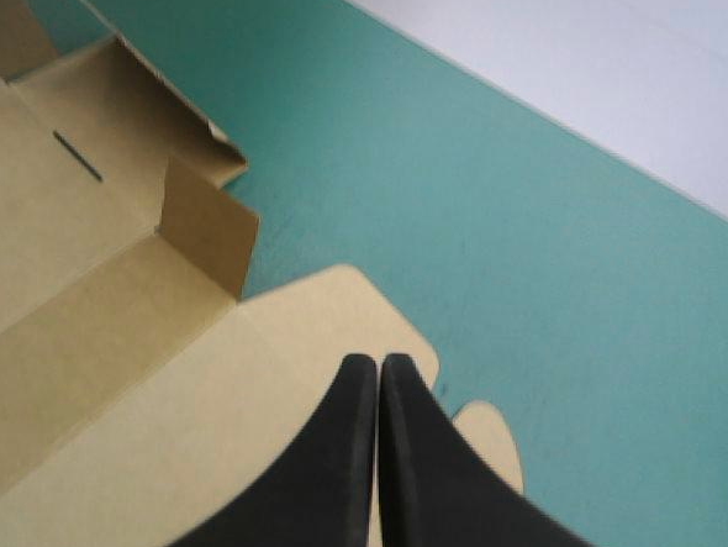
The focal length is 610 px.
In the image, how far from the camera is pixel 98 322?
0.45 m

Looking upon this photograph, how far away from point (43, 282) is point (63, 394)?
8.6 centimetres

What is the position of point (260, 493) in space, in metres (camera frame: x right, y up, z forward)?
(-0.012, -0.026, 0.075)

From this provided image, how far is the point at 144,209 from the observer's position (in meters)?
0.50

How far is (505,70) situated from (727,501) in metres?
0.47

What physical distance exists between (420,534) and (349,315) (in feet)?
1.46

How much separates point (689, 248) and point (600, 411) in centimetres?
23.0

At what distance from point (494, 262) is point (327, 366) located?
0.19m

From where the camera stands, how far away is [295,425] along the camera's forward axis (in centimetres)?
46.3

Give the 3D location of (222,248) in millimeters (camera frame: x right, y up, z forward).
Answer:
(-105, 19, 457)

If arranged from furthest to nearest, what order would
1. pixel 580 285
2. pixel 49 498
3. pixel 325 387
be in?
pixel 580 285 → pixel 325 387 → pixel 49 498

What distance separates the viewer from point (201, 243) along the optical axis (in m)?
0.47

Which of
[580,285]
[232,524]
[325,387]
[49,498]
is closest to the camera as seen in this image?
[232,524]

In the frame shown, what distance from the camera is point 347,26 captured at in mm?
651

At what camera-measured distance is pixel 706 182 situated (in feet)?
2.23

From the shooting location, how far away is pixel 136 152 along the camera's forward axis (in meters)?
0.52

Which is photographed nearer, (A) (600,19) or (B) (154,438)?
(B) (154,438)

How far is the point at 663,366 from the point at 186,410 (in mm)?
425

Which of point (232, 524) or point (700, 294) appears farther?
point (700, 294)

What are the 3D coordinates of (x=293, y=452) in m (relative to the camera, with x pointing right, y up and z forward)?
(-0.010, -0.024, 0.085)

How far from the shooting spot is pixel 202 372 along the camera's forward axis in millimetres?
459

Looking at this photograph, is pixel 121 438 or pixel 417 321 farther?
pixel 417 321

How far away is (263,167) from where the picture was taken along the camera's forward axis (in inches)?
21.55
